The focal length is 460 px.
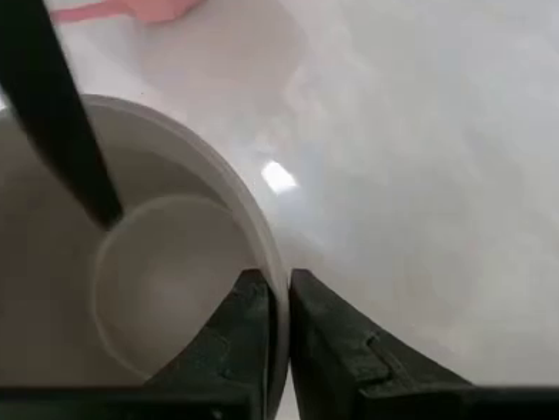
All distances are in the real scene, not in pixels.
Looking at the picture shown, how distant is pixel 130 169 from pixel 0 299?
0.057m

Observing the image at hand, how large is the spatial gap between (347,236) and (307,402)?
0.346 ft

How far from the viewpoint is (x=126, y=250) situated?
15.8cm

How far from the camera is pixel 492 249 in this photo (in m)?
0.165

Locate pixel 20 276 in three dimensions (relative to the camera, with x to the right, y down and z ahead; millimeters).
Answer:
(-83, 21, 140)

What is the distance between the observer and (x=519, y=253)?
16.1 cm

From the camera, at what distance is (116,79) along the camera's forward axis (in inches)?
10.92

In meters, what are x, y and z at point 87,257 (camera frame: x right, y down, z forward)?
(-0.068, 0.017, 0.156)

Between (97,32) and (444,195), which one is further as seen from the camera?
(97,32)

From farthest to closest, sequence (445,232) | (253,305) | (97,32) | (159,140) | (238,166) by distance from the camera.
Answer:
(97,32)
(238,166)
(445,232)
(159,140)
(253,305)

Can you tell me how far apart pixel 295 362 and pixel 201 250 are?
0.067 meters

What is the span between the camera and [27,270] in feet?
0.465

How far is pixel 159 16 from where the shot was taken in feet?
0.858

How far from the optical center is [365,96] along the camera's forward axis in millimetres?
204

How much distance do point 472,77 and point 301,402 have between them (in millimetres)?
149

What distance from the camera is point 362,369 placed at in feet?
0.210

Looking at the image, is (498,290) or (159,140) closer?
(159,140)

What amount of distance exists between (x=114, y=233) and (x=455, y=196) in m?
0.124

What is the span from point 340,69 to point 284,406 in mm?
146

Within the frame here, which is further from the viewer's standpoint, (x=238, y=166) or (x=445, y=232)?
(x=238, y=166)

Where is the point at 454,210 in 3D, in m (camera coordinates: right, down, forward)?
(0.063, 0.000, 0.174)

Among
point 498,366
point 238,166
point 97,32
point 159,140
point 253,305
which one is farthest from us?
point 97,32

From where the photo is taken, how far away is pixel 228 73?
9.48 inches
